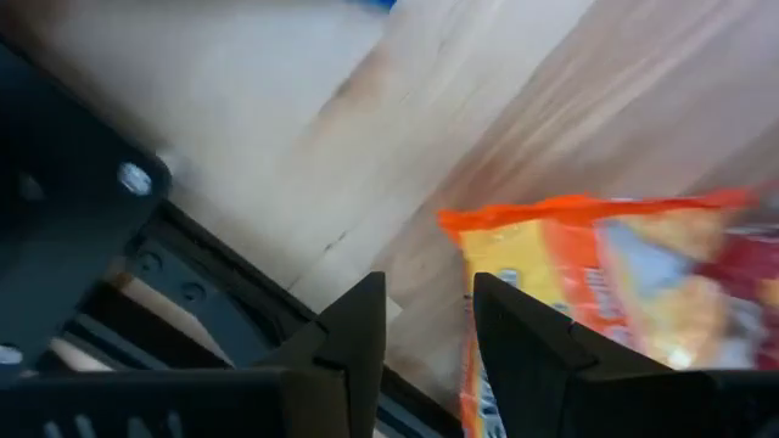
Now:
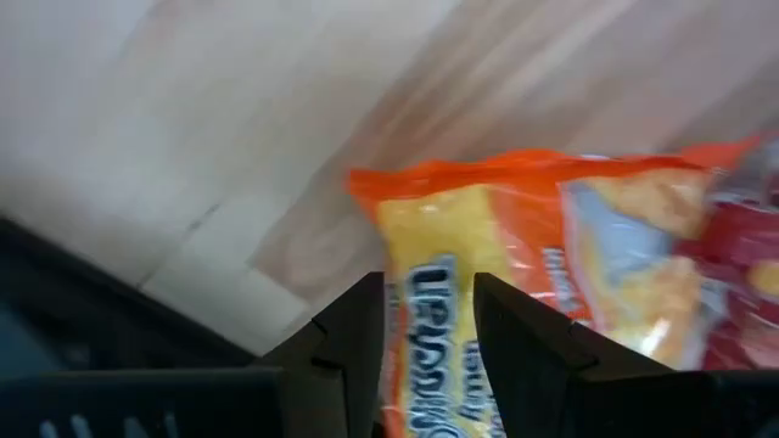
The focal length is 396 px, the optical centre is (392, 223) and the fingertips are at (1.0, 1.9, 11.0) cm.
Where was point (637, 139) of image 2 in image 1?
[666, 185]
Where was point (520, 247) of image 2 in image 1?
[567, 267]
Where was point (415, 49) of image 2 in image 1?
[486, 127]
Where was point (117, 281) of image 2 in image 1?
[277, 286]
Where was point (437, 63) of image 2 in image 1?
[499, 137]
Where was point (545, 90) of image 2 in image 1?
[585, 150]
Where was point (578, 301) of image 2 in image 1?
[616, 311]
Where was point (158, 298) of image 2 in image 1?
[299, 300]
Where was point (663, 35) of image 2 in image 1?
[677, 108]
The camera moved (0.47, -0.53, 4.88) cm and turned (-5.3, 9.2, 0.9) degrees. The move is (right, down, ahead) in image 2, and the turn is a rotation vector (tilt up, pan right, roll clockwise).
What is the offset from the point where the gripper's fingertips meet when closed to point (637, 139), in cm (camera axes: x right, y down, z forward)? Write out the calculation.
Same point in image 1: (666, 185)
Lens distortion: small
With the camera's turn undone = (666, 185) rotated by (5.3, -9.2, -0.9) degrees = (583, 149)
Shift in x = 583 - 637 = -54 px
Pixels from centre = 583 - 392 = 191 px
Depth = (focal length × move right - pixels from centre × move ahead) / shift = (396 × 0.47 - 191 × 4.88) / (-54) = (186.12 - 932.08) / (-54) = -745.96 / (-54) = 13.8 cm
Right of the camera = (x - centre x) × depth / focal length = (637 - 392) × 13.8 / 396 = 8.5 cm
Down from the camera = (y - centre y) × depth / focal length = (139 - 223) × 13.8 / 396 = -2.9 cm
Offset = (right, down, depth) - fingertips = (8.5, -2.9, 13.8) - (1.0, 1.9, 11.0) = (7.5, -4.8, 2.8) cm
Between the fingers? no
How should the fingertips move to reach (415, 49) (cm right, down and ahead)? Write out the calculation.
Same point in image 1: (486, 127)
Lens distortion: small
With the camera's turn undone = (486, 127) rotated by (5.3, -9.2, -0.9) degrees = (421, 89)
Shift in y = 89 - 49 = 40 px
Pixels from centre = 89 - 223 = -134 px
Depth = (focal length × move down - pixels from centre × move ahead) / shift = (396 × (-0.53) - (-134) × 4.88) / 40 = (-209.88 - (-653.92)) / 40 = 444.04 / 40 = 11.1 cm
Right of the camera = (x - centre x) × depth / focal length = (415 - 392) × 11.1 / 396 = 0.6 cm
Down from the camera = (y - centre y) × depth / focal length = (49 - 223) × 11.1 / 396 = -4.9 cm
Offset = (right, down, depth) - fingertips = (0.6, -4.9, 11.1) - (1.0, 1.9, 11.0) = (-0.4, -6.8, 0.1) cm
Between the fingers? no
